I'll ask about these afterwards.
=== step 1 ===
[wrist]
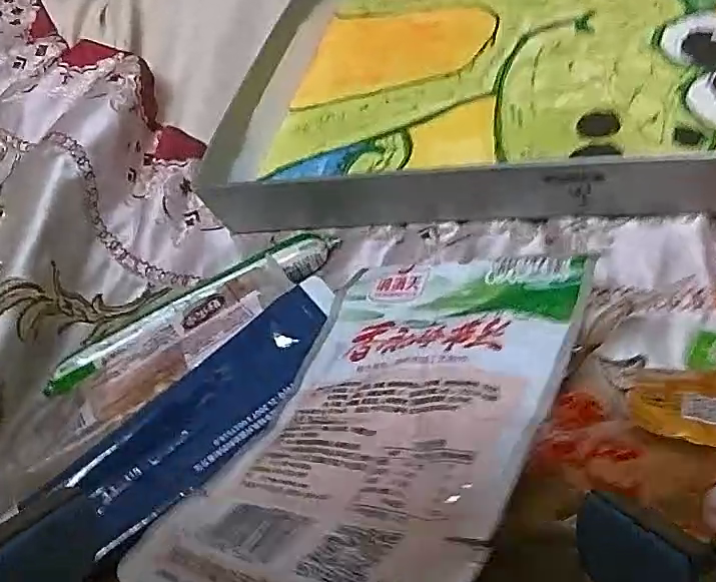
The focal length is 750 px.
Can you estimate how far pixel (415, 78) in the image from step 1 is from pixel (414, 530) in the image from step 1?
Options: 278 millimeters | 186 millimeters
278 millimeters
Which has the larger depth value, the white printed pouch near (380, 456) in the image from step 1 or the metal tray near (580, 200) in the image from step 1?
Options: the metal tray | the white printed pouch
the metal tray
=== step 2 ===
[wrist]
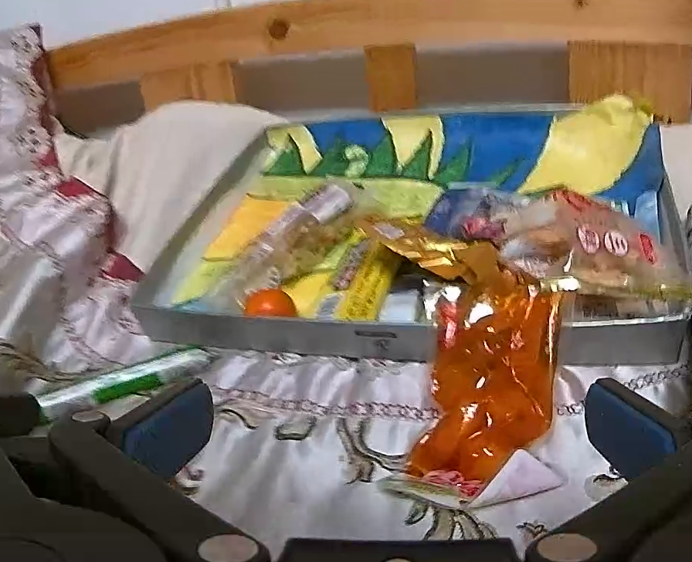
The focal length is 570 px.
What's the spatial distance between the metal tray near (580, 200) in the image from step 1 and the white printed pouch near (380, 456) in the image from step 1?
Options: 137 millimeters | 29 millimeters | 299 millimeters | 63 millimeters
137 millimeters
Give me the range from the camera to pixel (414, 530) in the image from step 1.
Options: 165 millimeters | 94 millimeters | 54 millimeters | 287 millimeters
165 millimeters
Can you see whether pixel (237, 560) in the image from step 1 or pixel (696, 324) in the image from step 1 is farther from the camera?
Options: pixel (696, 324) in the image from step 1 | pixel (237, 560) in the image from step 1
pixel (696, 324) in the image from step 1
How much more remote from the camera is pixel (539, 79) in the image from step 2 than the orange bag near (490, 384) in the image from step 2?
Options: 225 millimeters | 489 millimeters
225 millimeters
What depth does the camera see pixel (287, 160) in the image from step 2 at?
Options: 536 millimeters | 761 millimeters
536 millimeters
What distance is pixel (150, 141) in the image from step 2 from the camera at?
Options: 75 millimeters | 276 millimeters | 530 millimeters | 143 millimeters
530 millimeters
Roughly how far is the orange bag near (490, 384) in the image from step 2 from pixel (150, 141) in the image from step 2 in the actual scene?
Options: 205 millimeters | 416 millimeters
416 millimeters
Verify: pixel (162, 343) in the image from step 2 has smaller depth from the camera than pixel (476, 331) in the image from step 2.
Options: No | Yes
No
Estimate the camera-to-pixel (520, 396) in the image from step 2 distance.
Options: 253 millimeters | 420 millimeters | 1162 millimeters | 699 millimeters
253 millimeters
